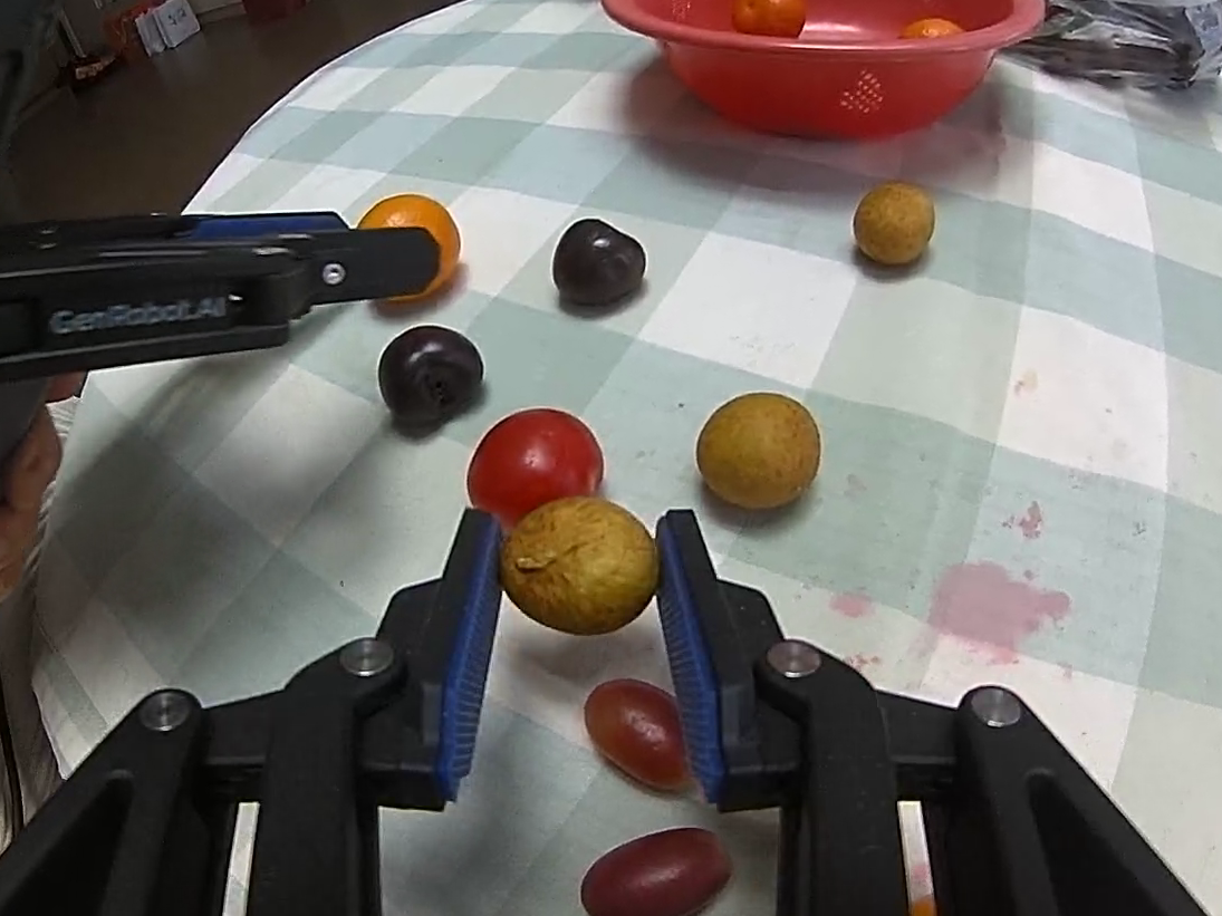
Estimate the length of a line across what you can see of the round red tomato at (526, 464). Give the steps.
Physical span ~ 3.1 cm
Edges: (467, 489), (593, 437)
Span in the image = sqrt((593 - 467)**2 + (489 - 437)**2) = 136 px
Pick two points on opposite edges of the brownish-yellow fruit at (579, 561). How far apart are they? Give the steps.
Physical span ~ 2.3 cm
Edges: (579, 498), (579, 634)
Span in the image = 634 - 498 = 136 px
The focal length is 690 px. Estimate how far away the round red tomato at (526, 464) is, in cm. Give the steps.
Distance from the camera = focal length * physical span / span in the image = 690 * 3.1 / 136 = 15.7 cm
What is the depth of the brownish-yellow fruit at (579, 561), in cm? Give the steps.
Distance from the camera = focal length * physical span / span in the image = 690 * 2.3 / 136 = 11.7 cm
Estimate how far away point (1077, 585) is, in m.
0.122
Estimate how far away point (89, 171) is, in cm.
209.2
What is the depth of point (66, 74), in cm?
341.7
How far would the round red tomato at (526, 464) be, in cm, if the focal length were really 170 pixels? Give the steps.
Distance from the camera = focal length * physical span / span in the image = 170 * 3.1 / 136 = 3.9 cm
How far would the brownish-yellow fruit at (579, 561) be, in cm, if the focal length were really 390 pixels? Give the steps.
Distance from the camera = focal length * physical span / span in the image = 390 * 2.3 / 136 = 6.6 cm
